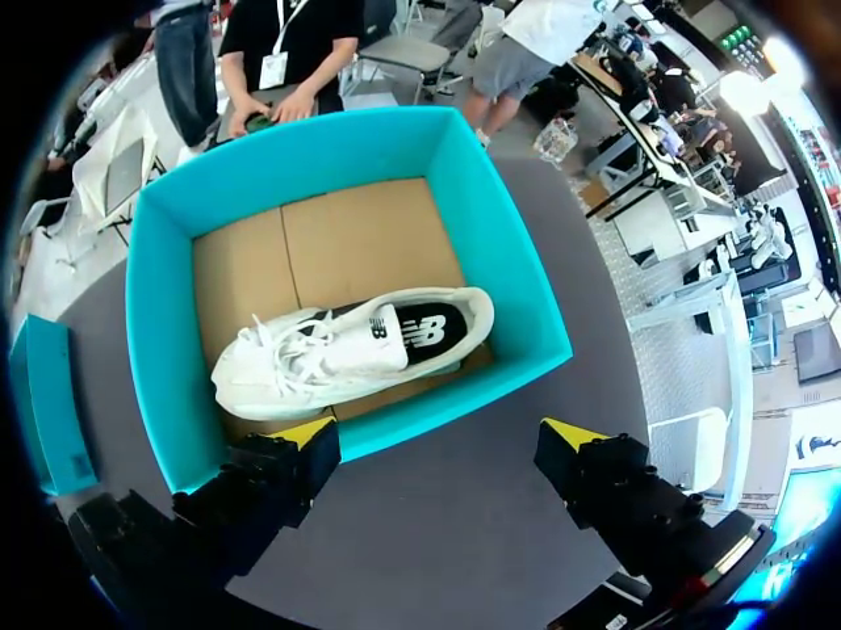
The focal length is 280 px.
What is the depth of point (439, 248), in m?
0.359
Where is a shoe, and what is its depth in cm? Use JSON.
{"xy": [310, 360], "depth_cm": 20.7}
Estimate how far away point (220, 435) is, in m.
0.221
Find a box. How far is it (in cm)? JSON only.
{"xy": [302, 160], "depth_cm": 24.4}
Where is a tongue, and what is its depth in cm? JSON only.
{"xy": [365, 347], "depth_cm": 21.1}
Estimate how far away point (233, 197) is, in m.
0.235
